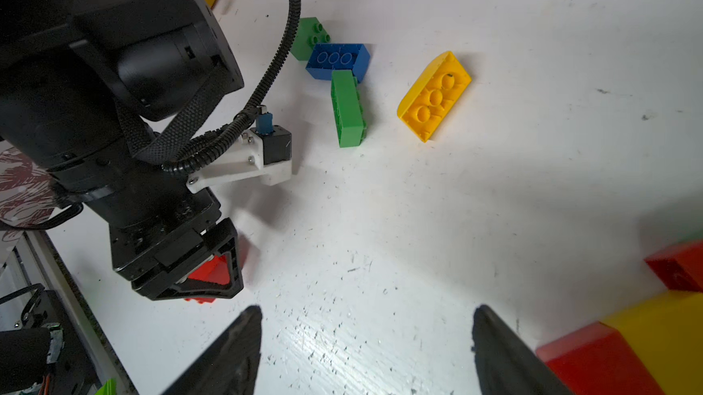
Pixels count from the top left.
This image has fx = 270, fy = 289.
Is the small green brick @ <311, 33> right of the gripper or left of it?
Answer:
Left
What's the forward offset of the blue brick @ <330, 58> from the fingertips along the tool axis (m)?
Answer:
0.244 meters
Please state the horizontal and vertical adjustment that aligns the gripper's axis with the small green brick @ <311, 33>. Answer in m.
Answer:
Left: 0.065 meters, then up: 0.076 meters
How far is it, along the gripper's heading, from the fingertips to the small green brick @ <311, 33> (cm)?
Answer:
27.1 centimeters
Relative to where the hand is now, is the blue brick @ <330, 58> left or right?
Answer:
Left
